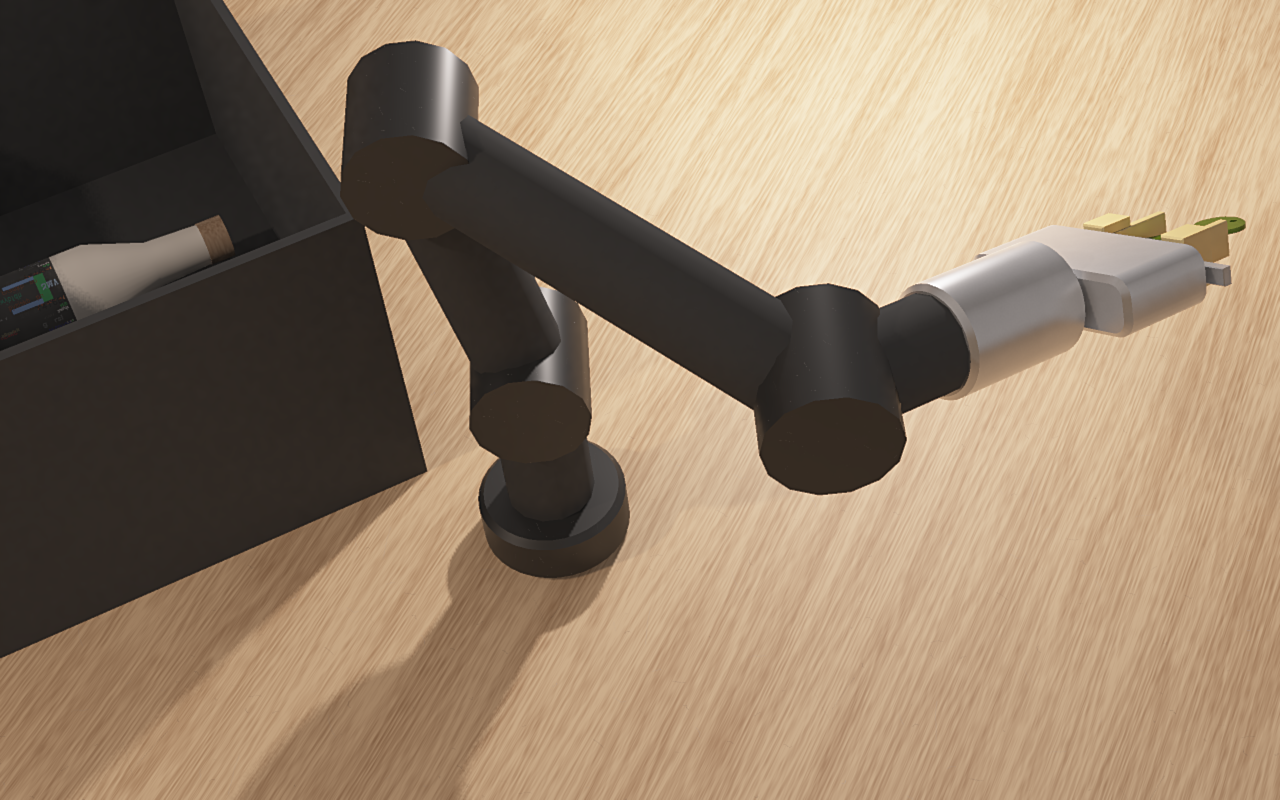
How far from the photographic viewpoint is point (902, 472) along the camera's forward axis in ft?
4.150

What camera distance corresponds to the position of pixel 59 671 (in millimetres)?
1220

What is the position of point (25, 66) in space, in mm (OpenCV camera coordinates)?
(-430, -233, 1433)

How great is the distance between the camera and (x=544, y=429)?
114.3 centimetres

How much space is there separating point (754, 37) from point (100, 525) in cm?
65.1

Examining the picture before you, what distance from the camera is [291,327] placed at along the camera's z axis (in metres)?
1.168

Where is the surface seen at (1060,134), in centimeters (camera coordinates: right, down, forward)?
(30.0, -19.0, 146.3)

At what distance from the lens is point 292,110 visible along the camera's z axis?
1.208m

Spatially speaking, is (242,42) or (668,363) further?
(668,363)

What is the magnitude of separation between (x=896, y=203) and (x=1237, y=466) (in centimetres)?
31.6

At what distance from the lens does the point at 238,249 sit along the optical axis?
1.455m

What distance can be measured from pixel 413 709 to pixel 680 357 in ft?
1.048

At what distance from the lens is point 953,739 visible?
1.133 metres

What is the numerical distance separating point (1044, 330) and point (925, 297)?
0.065 metres

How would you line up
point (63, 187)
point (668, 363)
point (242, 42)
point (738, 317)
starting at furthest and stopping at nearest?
1. point (63, 187)
2. point (668, 363)
3. point (242, 42)
4. point (738, 317)

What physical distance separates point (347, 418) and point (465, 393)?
4.92 inches

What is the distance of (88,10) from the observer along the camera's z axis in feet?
4.685

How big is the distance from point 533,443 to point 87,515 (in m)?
0.267

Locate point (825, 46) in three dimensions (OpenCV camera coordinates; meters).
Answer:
(0.141, -0.268, 1.554)

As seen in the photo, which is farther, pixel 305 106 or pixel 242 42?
pixel 305 106

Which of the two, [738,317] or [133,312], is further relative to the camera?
[133,312]

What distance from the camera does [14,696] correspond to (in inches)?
47.66

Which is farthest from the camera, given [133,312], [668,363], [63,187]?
[63,187]
